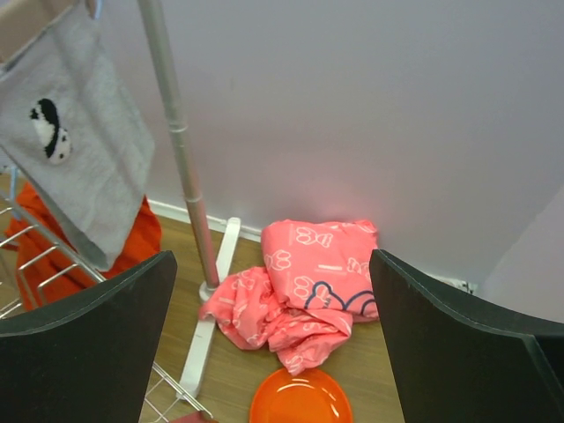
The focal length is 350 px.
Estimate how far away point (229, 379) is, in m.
0.551
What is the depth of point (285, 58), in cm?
51.6
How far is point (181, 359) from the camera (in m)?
0.564
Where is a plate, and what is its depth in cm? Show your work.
Position in the image: (310, 397)
Endpoints: (255, 395), (345, 395)
Apparent span = 345 − 255 = 90 px
Real span ≈ 13.8 cm
Depth = focal length × real span / apparent span = 350 × 13.8 / 90 = 53.7 cm
